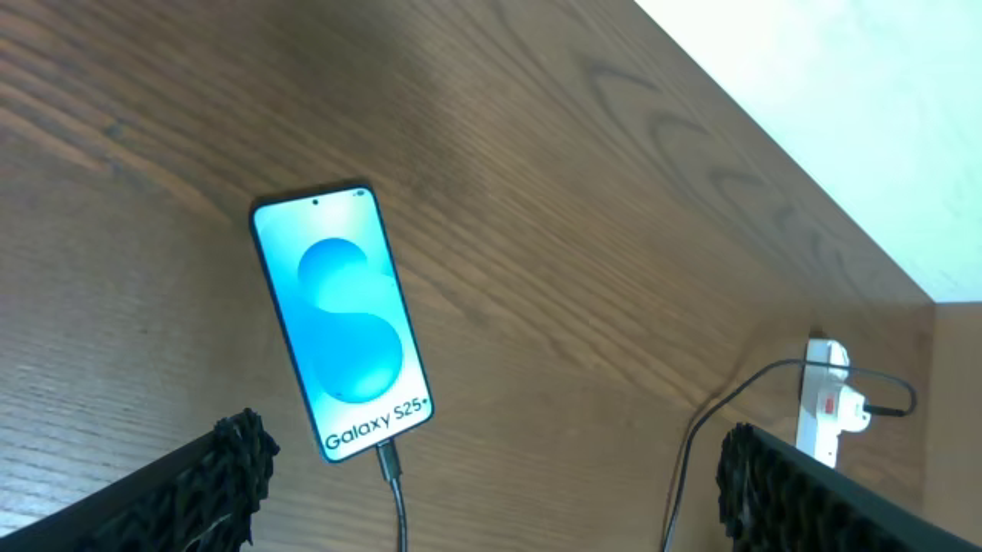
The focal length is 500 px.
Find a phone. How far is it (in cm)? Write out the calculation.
Location: (318, 230)
Edge pixels: (307, 192), (379, 443)
Size in the image = sqrt((379 - 307)^2 + (443 - 192)^2) = 261 px
True size: about 15.9 cm
Depth = focal length * true size / size in the image = 500 * 15.9 / 261 = 30.5 cm
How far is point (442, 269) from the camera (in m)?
0.350
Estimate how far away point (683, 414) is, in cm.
48.8
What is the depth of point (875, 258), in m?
0.775
